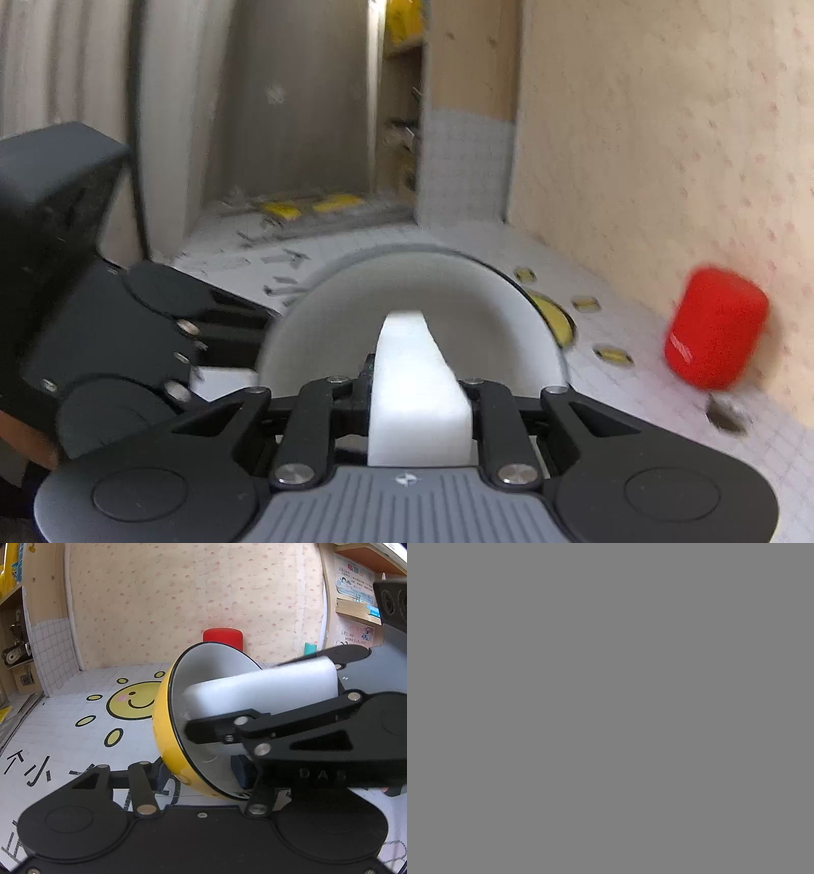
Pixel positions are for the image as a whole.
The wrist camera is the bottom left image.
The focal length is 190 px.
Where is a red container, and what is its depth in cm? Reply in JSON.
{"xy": [222, 637], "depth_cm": 32.3}
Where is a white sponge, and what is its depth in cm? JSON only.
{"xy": [262, 691], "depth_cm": 10.4}
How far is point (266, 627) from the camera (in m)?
0.363
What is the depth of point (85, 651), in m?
0.395
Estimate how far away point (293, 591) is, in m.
0.308
